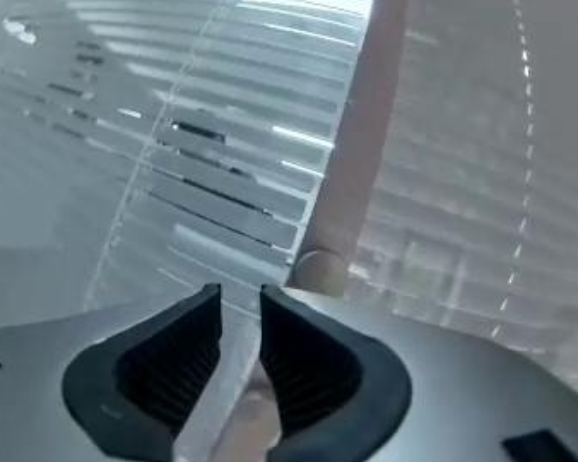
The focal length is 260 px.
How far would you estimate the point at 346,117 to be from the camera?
0.166m

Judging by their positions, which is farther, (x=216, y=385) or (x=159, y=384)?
(x=216, y=385)

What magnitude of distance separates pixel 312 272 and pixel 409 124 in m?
0.123

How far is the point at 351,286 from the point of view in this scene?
0.173m

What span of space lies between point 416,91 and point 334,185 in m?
0.099

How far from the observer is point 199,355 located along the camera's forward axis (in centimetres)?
10.1

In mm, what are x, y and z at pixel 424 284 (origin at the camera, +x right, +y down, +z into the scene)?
(89, 38, 172)

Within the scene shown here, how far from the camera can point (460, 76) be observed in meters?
0.172

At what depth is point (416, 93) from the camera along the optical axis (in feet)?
0.562

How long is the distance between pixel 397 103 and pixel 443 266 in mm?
116

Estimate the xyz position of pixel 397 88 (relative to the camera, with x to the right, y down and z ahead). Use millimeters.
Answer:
(85, -100, 170)

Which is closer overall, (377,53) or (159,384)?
(159,384)

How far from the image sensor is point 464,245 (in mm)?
172

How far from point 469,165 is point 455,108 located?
0.044 metres

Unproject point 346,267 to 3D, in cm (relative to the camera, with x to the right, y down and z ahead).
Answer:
(3.5, 2.3, 16.7)

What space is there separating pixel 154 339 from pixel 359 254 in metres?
0.132

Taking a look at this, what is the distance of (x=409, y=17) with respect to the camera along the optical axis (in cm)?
16.8

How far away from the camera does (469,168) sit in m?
0.173

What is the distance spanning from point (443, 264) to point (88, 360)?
19.2 cm

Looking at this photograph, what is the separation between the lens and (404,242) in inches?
6.79
